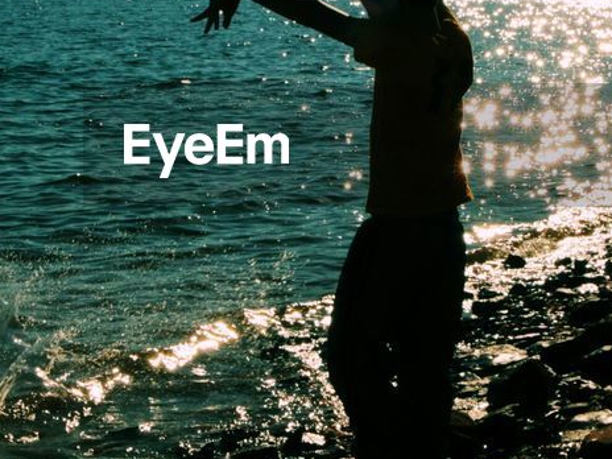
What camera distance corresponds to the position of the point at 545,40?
5038 centimetres

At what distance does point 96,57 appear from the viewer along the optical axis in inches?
1907

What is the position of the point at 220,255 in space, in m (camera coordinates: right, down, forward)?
(-0.96, 0.28, 13.17)

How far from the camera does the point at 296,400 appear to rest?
8.18m

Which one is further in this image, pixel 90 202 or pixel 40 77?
pixel 40 77

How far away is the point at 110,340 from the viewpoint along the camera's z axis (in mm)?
10005

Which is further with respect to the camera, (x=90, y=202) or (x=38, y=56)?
(x=38, y=56)

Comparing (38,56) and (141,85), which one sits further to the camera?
(38,56)

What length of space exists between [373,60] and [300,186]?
1200 centimetres

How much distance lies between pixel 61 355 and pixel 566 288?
4.38 m

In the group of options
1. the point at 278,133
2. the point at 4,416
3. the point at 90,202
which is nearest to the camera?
the point at 4,416

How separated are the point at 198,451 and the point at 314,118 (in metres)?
20.1

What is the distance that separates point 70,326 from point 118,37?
54715 millimetres

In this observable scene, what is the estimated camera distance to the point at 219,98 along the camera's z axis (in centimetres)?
3282

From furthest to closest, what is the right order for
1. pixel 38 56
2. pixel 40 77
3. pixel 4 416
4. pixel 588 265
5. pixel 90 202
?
pixel 38 56 → pixel 40 77 → pixel 90 202 → pixel 588 265 → pixel 4 416

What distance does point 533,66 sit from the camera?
38.5 m

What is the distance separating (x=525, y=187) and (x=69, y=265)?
7055mm

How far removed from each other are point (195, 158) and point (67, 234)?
20.8 feet

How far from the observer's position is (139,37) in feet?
207

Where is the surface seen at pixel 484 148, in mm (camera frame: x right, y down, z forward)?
(3278, -1496, 20977)

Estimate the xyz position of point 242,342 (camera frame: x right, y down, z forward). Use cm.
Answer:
(-53, 94, 978)

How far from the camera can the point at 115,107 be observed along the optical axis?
98.3ft

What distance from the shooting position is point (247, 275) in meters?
12.2
